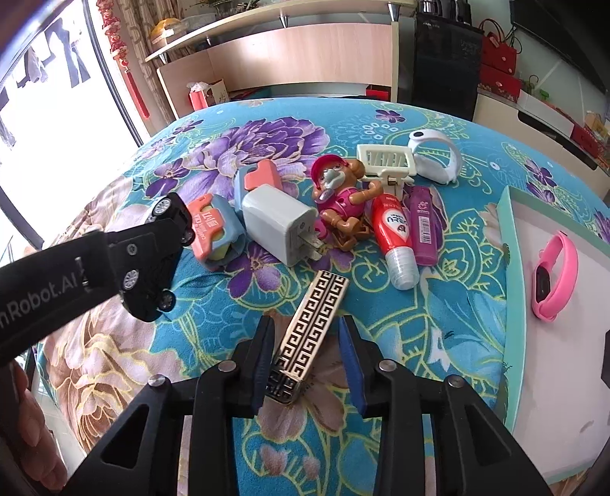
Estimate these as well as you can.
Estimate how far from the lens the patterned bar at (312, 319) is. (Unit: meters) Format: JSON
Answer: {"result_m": 0.122}
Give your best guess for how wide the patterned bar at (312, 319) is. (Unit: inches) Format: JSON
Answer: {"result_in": 0.7}
